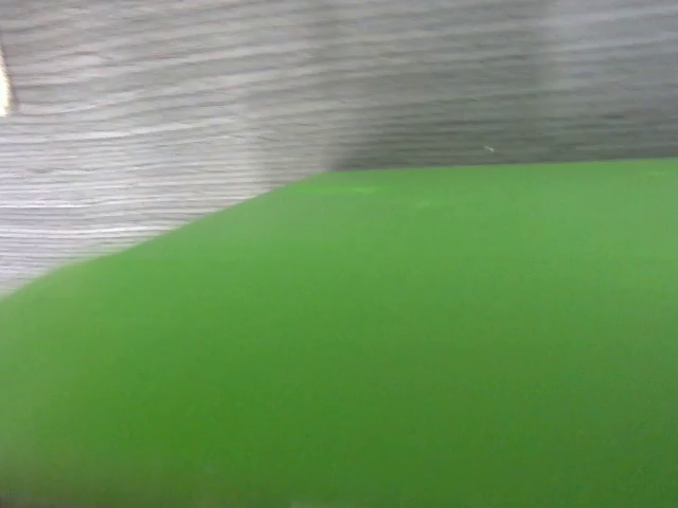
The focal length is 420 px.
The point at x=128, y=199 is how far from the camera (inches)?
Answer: 6.3 inches
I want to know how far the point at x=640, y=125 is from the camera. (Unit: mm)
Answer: 118 millimeters
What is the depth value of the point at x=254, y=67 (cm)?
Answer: 13.4 centimeters
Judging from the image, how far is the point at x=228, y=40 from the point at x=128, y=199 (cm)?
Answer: 7.1 centimeters
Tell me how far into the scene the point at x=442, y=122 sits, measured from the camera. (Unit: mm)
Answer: 128 millimeters
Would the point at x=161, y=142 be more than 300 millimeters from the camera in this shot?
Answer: no
